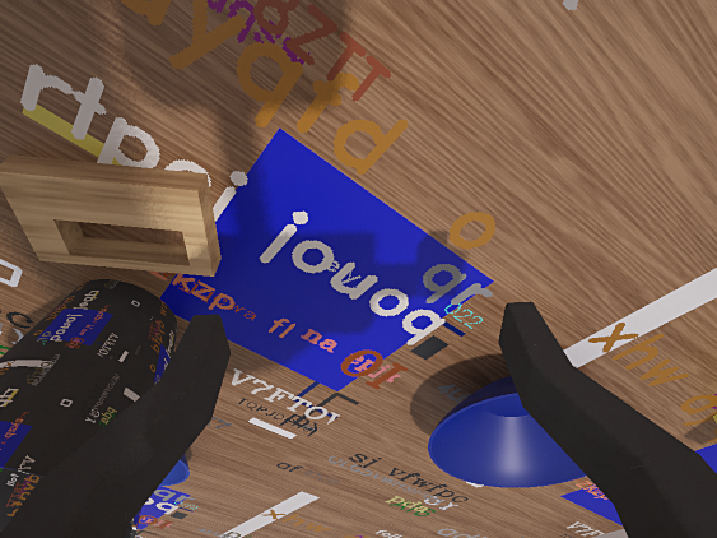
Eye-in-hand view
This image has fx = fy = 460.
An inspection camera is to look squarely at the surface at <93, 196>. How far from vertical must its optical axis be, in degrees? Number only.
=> 0
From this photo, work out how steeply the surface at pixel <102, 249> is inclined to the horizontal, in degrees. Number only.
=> 90
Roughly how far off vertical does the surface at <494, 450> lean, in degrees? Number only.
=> 47
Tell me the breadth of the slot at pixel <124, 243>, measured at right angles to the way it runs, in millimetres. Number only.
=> 21
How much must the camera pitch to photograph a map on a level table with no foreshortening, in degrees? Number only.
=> 42
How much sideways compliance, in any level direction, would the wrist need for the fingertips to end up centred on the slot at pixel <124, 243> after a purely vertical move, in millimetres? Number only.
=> 115
